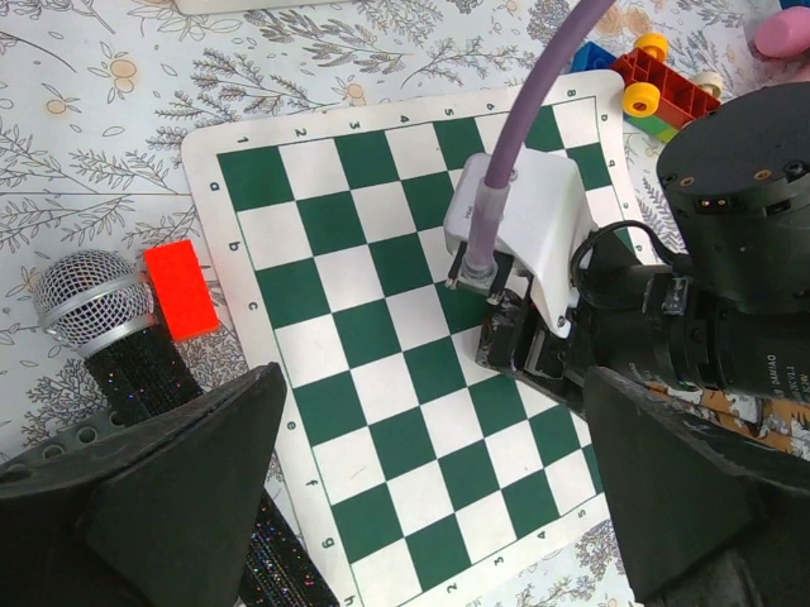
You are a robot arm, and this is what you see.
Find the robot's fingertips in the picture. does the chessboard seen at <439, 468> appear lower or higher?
In the picture, the chessboard seen at <439, 468> appears lower than the robot's fingertips.

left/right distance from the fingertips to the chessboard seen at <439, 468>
0.4 cm right to line up with the chessboard seen at <439, 468>.

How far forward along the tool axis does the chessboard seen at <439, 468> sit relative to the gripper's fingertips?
Still 6.8 cm.

